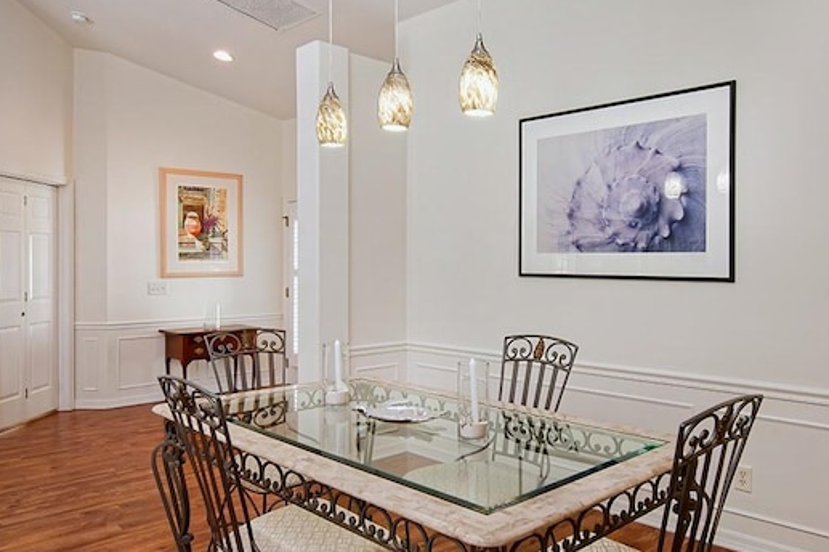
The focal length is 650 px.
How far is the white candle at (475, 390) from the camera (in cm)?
223.2
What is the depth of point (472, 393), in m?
2.266
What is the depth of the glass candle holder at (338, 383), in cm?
280.9
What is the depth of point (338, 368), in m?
2.811
